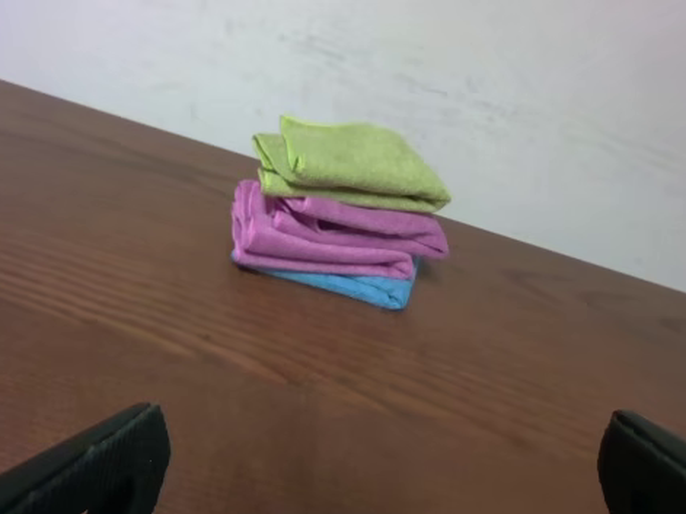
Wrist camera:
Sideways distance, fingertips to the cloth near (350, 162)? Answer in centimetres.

left: 2.6 cm

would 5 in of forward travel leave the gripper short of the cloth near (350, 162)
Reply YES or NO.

YES

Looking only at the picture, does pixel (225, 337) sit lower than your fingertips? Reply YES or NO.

NO

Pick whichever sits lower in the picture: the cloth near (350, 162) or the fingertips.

the fingertips

